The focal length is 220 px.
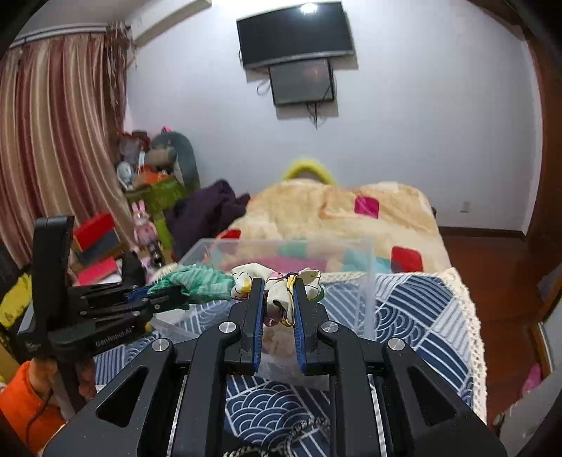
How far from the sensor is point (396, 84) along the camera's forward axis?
98.3 cm

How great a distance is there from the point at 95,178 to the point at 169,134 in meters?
0.746

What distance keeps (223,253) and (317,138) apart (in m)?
1.288

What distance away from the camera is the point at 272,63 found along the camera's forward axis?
43.32 inches

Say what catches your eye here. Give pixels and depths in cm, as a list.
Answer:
- floral cloth [281,294]: 11.7 cm

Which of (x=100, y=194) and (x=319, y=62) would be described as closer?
(x=319, y=62)

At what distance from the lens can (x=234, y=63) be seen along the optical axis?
3.940 ft

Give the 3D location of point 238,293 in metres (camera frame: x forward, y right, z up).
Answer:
(0.137, -0.024, -0.039)

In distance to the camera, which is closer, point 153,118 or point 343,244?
point 343,244

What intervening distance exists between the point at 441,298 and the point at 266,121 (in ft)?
4.937

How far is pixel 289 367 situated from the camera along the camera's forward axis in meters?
0.142

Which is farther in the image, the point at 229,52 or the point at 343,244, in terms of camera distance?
the point at 229,52

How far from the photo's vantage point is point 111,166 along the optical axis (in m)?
1.415

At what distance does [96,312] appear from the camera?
0.389 ft

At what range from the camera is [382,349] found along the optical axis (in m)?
0.066

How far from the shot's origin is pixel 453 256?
3.815 feet

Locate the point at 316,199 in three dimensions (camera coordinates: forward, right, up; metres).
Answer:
(0.730, 0.143, 0.117)

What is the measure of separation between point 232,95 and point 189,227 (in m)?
1.176
